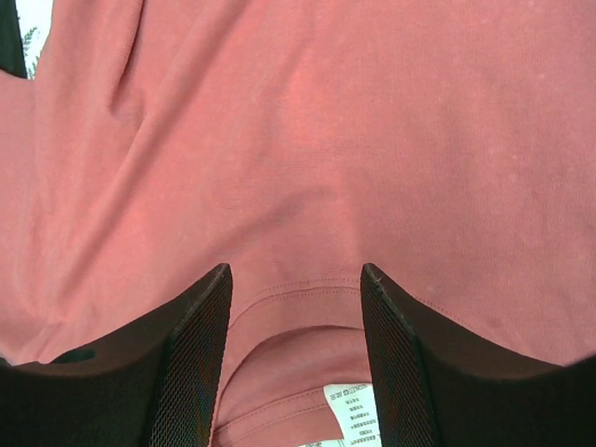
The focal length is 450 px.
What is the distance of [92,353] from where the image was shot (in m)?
0.077

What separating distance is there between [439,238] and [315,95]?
0.316ft

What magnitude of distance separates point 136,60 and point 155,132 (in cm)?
4.8

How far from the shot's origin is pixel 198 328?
0.328 feet

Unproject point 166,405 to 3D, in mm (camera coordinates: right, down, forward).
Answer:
(-23, 32, 78)

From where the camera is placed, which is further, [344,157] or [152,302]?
[152,302]

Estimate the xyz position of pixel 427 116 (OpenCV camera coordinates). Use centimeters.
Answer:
(6.2, -5.1, 21.4)

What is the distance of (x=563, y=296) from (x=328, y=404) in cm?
12.5

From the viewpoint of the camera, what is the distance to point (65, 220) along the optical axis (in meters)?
0.296

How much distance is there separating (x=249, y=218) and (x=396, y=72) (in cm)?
10.8

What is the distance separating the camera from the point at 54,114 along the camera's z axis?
0.294m

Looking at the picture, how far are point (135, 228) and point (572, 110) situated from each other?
0.790 feet

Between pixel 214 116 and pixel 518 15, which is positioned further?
pixel 214 116

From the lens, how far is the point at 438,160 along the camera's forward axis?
21.3 cm

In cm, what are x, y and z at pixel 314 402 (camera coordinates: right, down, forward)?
(0.8, 9.5, 23.8)

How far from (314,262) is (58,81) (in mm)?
207

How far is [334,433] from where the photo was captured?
237 millimetres

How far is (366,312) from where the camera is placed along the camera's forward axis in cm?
13.4

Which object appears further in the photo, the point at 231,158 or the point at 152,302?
the point at 152,302

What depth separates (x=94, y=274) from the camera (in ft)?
0.952

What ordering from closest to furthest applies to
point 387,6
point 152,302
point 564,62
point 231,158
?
1. point 564,62
2. point 387,6
3. point 231,158
4. point 152,302

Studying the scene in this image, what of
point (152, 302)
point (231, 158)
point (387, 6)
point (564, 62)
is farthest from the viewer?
point (152, 302)

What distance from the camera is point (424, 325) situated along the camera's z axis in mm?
93
